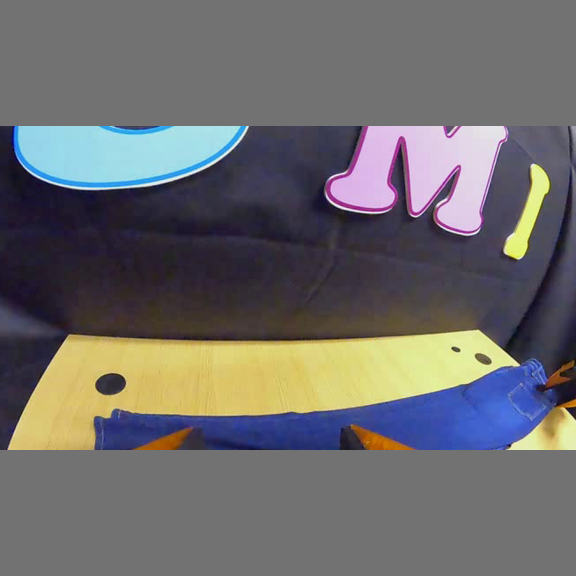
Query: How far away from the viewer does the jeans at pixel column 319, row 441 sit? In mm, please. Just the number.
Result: 338
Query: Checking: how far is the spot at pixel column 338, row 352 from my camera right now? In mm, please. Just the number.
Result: 551
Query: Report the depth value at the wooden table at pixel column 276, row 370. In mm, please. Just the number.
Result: 474
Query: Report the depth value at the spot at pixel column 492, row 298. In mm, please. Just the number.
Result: 625
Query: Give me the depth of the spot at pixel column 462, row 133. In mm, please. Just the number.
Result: 331
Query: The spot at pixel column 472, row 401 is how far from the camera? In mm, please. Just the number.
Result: 430
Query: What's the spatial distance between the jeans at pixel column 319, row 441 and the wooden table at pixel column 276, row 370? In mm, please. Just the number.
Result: 170
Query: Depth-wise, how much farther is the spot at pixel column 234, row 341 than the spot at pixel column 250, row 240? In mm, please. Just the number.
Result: 156
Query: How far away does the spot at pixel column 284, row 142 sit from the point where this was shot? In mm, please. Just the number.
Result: 294
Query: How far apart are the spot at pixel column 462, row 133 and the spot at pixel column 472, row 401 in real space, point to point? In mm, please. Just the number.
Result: 558
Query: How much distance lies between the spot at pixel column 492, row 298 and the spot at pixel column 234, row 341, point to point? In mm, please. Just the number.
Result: 675
